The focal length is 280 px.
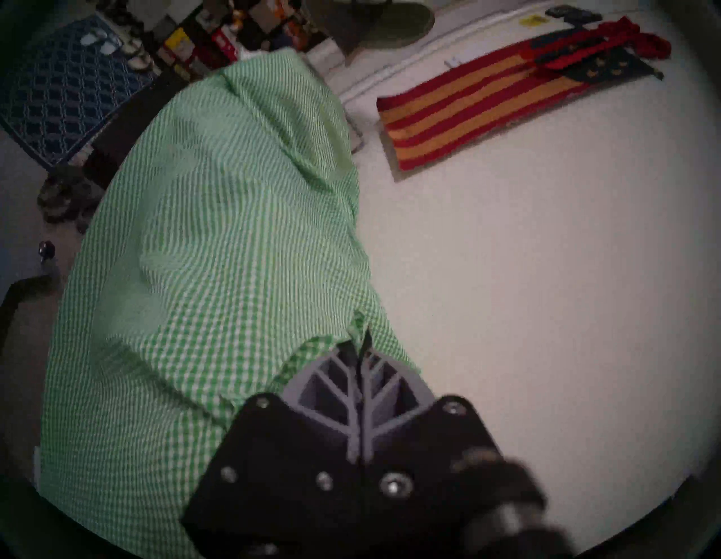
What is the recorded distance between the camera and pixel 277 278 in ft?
0.665

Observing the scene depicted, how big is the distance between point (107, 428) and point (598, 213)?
2.171ft

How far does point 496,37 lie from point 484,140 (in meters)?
0.543

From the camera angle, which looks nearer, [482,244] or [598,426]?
[598,426]

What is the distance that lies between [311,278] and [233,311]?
96mm

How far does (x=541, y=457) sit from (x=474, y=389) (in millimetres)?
121

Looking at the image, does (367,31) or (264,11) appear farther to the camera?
(264,11)

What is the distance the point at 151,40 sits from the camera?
1.476 m

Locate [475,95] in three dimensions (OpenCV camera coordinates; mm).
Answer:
(311, -462, 653)

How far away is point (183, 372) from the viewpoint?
0.462 ft

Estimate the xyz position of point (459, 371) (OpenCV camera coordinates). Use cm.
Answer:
(15.1, 14.4, 38.9)

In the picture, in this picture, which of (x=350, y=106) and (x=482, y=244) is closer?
(x=482, y=244)

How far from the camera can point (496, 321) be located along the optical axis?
0.397 m

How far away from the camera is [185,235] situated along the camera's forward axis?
0.215m

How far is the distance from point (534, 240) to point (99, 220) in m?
0.610

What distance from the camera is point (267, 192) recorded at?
0.812ft

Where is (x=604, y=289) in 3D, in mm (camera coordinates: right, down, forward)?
(352, 24, 338)

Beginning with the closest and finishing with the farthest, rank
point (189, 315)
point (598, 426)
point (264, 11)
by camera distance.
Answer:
point (189, 315) → point (598, 426) → point (264, 11)

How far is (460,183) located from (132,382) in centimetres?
60.0

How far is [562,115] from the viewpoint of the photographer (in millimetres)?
501

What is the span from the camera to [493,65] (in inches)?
26.48

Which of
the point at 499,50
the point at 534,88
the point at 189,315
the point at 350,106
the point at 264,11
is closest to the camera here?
the point at 189,315

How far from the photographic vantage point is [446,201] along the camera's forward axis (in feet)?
1.808
